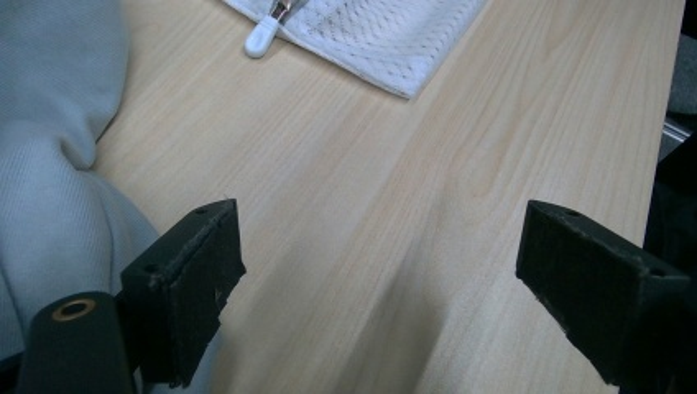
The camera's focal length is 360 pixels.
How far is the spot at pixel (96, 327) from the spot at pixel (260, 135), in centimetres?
10.2 centimetres

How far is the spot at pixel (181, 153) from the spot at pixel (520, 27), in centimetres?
18.7 centimetres

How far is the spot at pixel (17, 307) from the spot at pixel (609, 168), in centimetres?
22.3 centimetres

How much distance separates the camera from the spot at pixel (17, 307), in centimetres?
9.5 centimetres or so.

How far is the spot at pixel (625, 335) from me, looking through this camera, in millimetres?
About 64 millimetres from the camera.

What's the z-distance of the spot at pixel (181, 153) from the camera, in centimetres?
It's 13.7 centimetres away.

